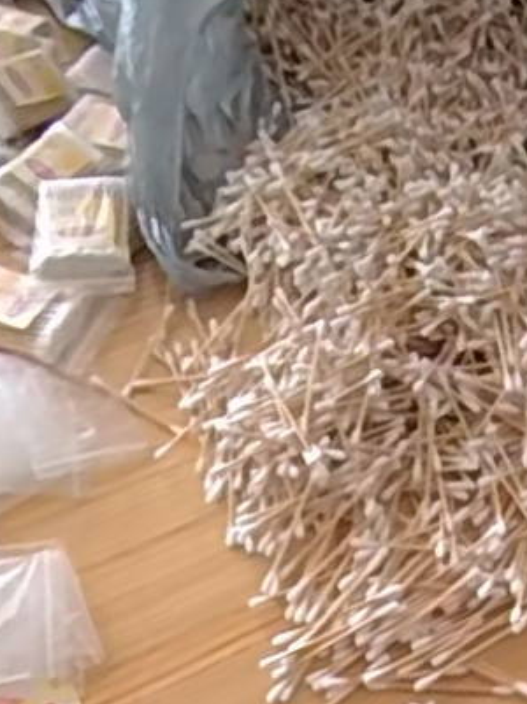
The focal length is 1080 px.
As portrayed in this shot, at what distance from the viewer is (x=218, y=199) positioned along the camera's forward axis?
0.68 m

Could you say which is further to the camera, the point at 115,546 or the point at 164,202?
the point at 164,202

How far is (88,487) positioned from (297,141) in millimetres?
256

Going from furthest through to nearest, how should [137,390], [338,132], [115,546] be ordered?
[338,132] > [137,390] > [115,546]

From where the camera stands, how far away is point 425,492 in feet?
1.82

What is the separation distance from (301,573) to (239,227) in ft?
0.72

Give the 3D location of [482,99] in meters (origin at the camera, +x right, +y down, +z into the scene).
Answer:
(0.148, -0.170, 0.734)

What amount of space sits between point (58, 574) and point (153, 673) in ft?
0.22

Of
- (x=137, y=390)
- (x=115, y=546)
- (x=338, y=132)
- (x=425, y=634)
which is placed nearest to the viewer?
(x=425, y=634)

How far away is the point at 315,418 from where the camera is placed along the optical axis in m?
0.56

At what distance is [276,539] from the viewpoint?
0.55 metres

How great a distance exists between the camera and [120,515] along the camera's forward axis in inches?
22.75

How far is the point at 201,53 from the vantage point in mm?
692

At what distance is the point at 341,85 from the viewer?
0.75 meters

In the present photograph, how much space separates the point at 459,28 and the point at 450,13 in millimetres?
14

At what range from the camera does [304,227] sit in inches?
24.59

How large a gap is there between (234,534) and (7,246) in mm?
266

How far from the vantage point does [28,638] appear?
51.8 cm

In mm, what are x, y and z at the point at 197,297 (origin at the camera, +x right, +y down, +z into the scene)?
(-38, -32, 656)

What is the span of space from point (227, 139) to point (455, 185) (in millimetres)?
147

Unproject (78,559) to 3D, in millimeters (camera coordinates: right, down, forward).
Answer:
(-94, 106, 559)

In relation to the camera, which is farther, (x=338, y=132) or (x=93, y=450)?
(x=338, y=132)

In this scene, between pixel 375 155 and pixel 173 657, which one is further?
pixel 375 155
